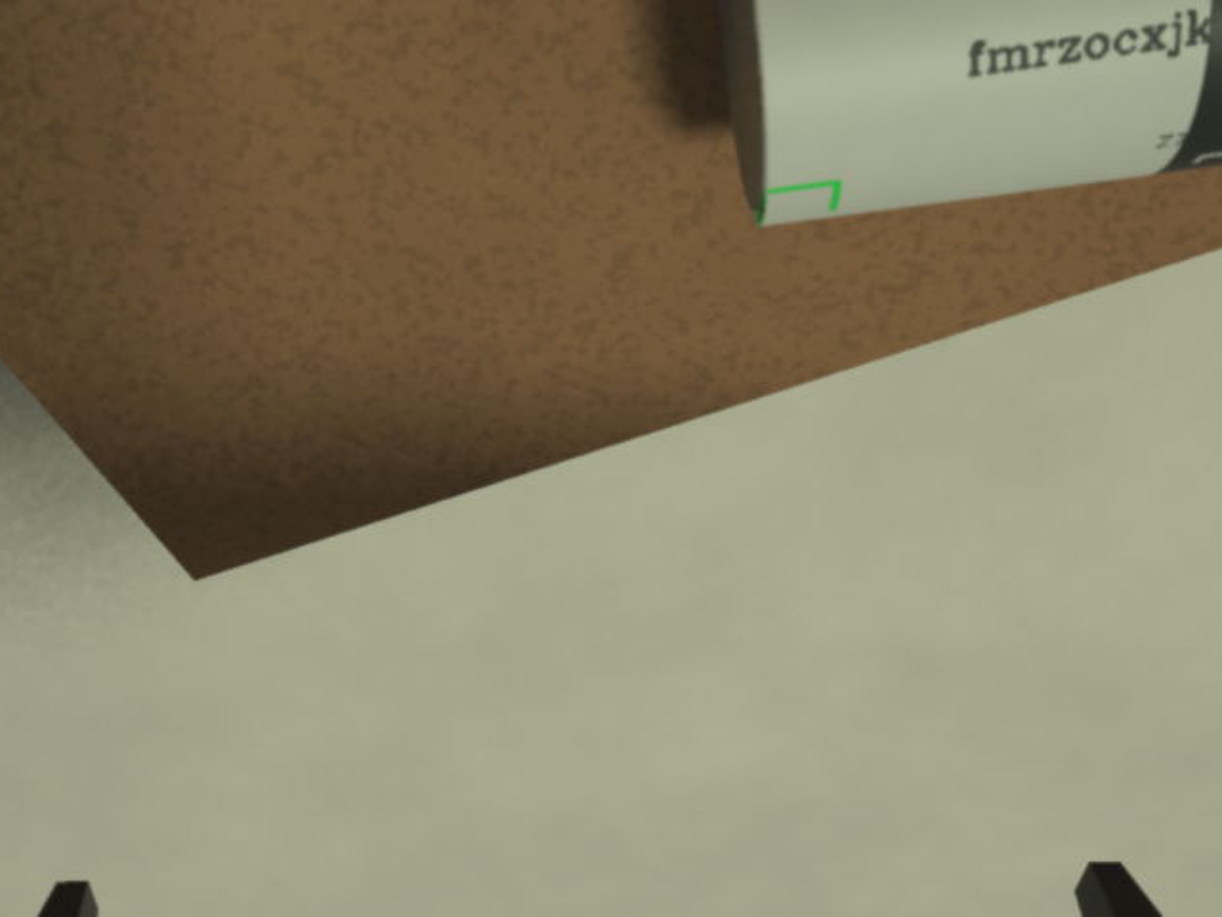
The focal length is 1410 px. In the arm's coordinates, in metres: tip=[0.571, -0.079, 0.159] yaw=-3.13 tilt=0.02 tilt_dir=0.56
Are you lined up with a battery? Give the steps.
Battery: pixel (991, 96)
Where the gripper would land: (558, 389)
Offset right in the picture ≈ 0.034 m
Offset up in the picture ≈ 0.060 m
Picture right, in the arm's axes = (cos(yaw), sin(yaw)) = (cos(-3.13), sin(-3.13)) = (-1.000, -0.012)
Picture up, in the arm's axes = (-sin(yaw), cos(yaw)) = (0.012, -1.000)
Move = offset right × picture right + offset up × picture up = 0.034 × (-1.000, -0.012) + 0.060 × (0.012, -1.000) = (-0.033, -0.060) m
Target = tip + move = (0.571, -0.079) + (-0.033, -0.060) = (0.538, -0.139) m
Distance to move = √((-0.033)² + (-0.060)²) = 0.068 m
Lined up (within 0.02 m)? 0.068 ≥ 0.02, so no
